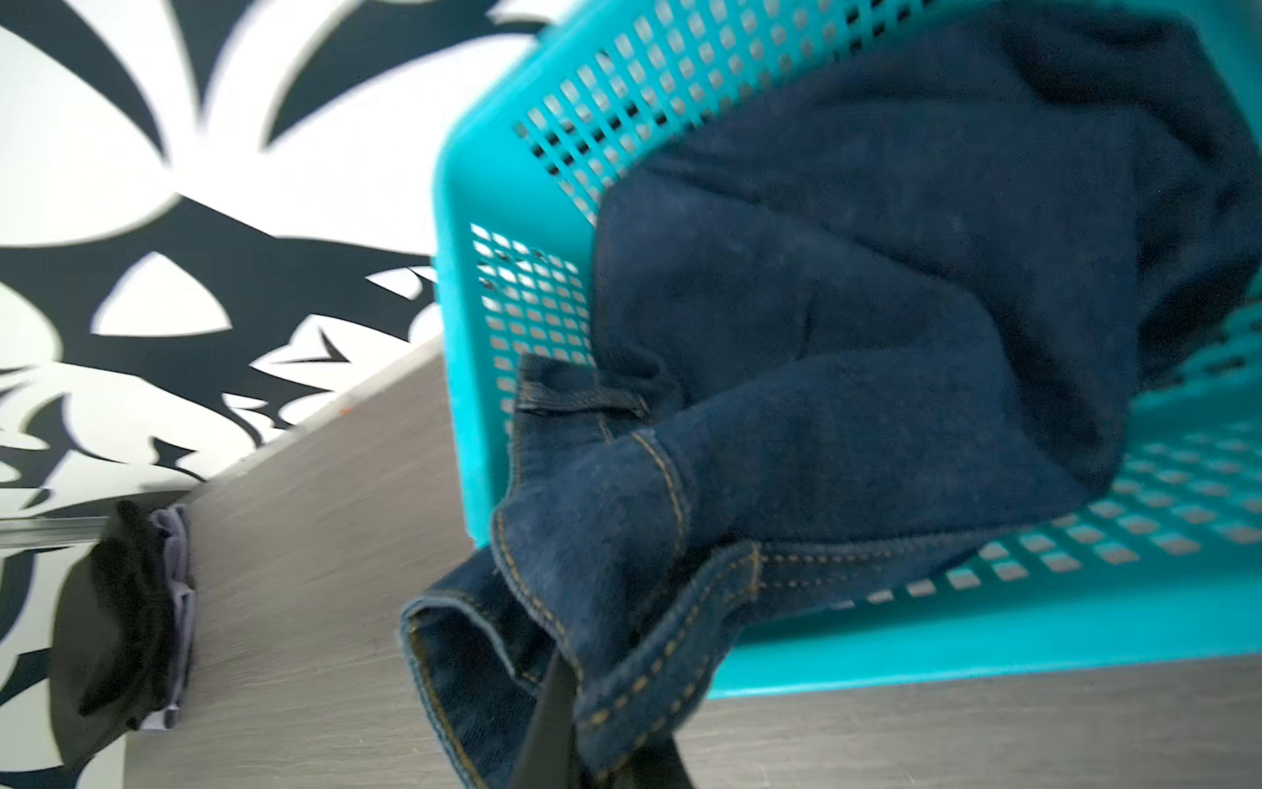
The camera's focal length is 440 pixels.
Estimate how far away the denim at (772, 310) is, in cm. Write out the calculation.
Real size ≈ 21.6 cm
Edges: (676, 142), (925, 577)
Apparent size = √((925 - 676)² + (577 - 142)²) = 501 px
Distance from the camera = focal length × real size / apparent size = 440 × 21.6 / 501 = 19.0 cm
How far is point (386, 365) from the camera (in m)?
0.45
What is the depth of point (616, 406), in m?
0.21
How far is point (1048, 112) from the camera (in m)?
0.16
